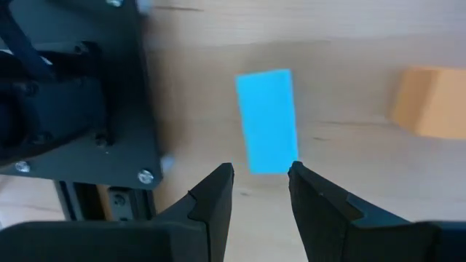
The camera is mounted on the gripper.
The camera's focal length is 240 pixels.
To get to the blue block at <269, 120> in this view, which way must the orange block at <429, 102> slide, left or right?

left

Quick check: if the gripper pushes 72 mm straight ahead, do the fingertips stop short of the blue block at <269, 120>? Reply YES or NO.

NO.

